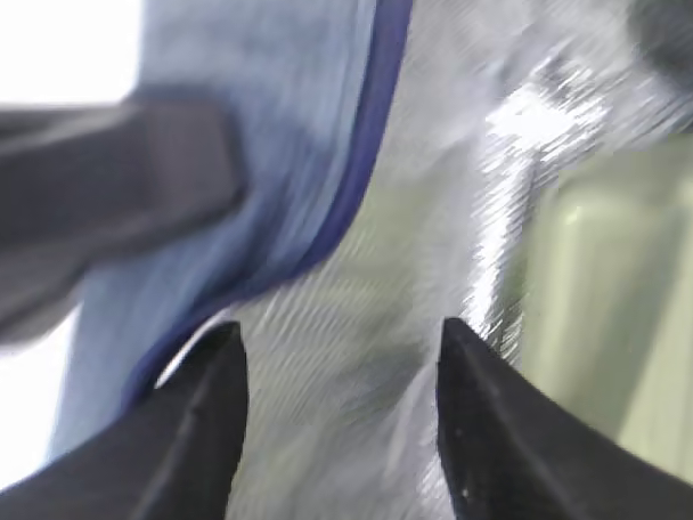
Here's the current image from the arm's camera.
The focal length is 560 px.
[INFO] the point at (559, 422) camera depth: 8.1 centimeters
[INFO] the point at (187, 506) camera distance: 8.0 centimeters
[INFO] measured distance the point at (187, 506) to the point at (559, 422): 5.4 centimeters
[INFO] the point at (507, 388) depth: 9.0 centimeters
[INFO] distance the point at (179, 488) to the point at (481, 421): 4.5 centimeters
